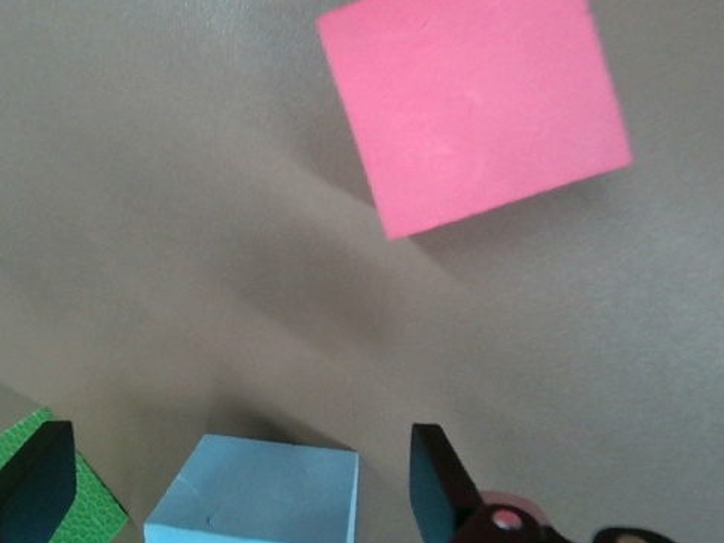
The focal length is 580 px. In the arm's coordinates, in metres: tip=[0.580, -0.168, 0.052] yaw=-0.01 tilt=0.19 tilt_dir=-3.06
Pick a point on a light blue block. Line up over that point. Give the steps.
Light blue block: at (251, 530)
Going straight down, the gripper lands at: (280, 384)
Gap right in the image ≈ 0.001 m
Gap up in the image ≈ -0.027 m
Image right, in the arm's axes = (cos(yaw), sin(yaw)) = (cos(-0.01), sin(-0.01)) = (1.000, -0.010)
Image up, in the arm's axes = (-sin(yaw), cos(yaw)) = (0.010, 1.000)
Move = gap right * image right + gap up * image up = 0.001 * (1.000, -0.010) + (-0.027) * (0.010, 1.000) = (0.001, -0.027) m
Target = tip + move = (0.580, -0.168) + (0.001, -0.027) = (0.581, -0.195) m
Length of the move = sqrt(0.001^2 + (-0.027)^2) = 0.027 m
Already lined up (within 0.02 m)? 0.027 >= 0.02, so no
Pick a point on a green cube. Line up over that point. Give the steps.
Green cube: at (85, 524)
Going straight down, the gripper lands at: (280, 384)
Gap right in the image ≈ -0.073 m
Gap up in the image ≈ -0.053 m
Image right, in the arm's axes = (cos(yaw), sin(yaw)) = (cos(-0.01), sin(-0.01)) = (1.000, -0.010)
Image up, in the arm's axes = (-sin(yaw), cos(yaw)) = (0.010, 1.000)
Move = gap right * image right + gap up * image up = -0.073 * (1.000, -0.010) + (-0.053) * (0.010, 1.000) = (-0.074, -0.052) m
Target = tip + move = (0.580, -0.168) + (-0.074, -0.052) = (0.506, -0.220) m
Length of the move = sqrt((-0.074)^2 + (-0.052)^2) = 0.090 m
Already lined up (within 0.02 m)? 0.090 >= 0.02, so no
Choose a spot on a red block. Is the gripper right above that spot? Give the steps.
Red block: at (474, 76)
Going straight down, the gripper lands at: (280, 384)
Gap right in the image ≈ 0.062 m
Gap up in the image ≈ 0.102 m
Image right, in the arm's axes = (cos(yaw), sin(yaw)) = (cos(-0.01), sin(-0.01)) = (1.000, -0.010)
Image up, in the arm's axes = (-sin(yaw), cos(yaw)) = (0.010, 1.000)
Move = gap right * image right + gap up * image up = 0.062 * (1.000, -0.010) + 0.102 * (0.010, 1.000) = (0.063, 0.101) m
Target = tip + move = (0.580, -0.168) + (0.063, 0.101) = (0.643, -0.067) m
Length of the move = sqrt(0.063^2 + 0.101^2) = 0.119 m
Lined up (within 0.02 m)? 0.119 >= 0.02, so no
